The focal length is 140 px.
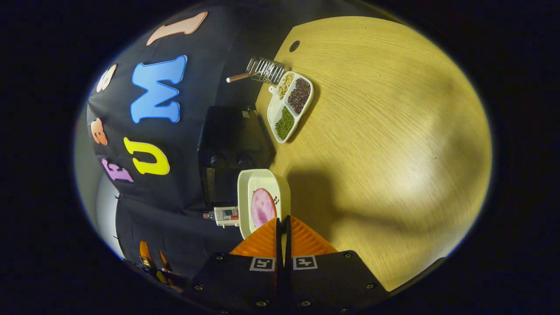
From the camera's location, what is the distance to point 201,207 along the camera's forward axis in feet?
2.71

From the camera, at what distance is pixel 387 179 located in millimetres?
112

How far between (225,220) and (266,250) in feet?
1.86

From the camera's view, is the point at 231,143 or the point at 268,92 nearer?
the point at 231,143

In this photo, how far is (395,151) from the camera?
10.4 centimetres

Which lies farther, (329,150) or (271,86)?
(271,86)

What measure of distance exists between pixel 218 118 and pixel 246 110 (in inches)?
5.03

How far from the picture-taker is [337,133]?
178 mm

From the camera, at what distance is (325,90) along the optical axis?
0.631 ft

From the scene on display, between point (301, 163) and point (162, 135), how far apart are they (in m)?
0.67

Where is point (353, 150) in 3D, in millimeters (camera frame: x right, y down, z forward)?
(88, -14, 154)

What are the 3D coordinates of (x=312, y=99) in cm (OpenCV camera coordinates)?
(5.4, -11.8, 21.7)

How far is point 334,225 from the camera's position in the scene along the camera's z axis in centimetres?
16.9

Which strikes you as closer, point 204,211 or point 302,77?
point 302,77

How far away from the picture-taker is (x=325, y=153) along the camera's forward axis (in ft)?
0.65

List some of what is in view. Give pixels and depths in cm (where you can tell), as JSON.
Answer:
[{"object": "food dish", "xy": [260, 201]}, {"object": "light wooden worktop", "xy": [393, 131], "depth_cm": 10.4}]

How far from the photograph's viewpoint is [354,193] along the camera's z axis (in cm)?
14.9

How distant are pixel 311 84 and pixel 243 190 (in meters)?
0.25
